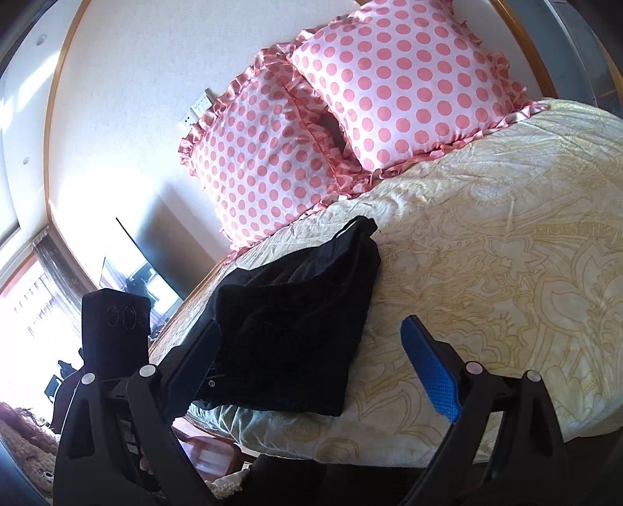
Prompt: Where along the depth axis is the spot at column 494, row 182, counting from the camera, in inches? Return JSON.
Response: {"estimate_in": 8.6}

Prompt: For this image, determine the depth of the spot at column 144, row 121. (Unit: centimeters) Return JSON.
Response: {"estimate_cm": 70.5}

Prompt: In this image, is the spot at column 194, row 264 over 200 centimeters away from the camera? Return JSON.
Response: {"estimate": false}

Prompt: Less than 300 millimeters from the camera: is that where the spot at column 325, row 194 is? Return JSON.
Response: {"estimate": false}

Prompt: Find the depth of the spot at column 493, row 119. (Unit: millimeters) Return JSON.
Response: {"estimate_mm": 299}

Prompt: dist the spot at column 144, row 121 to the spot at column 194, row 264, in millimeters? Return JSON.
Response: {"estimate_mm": 734}

